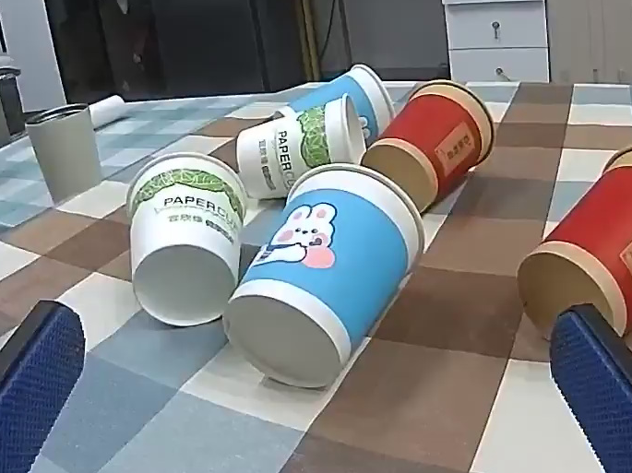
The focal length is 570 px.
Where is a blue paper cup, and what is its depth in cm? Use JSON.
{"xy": [328, 271], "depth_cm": 22.0}
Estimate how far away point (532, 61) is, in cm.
176.9
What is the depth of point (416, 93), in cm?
40.6
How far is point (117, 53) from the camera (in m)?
2.626
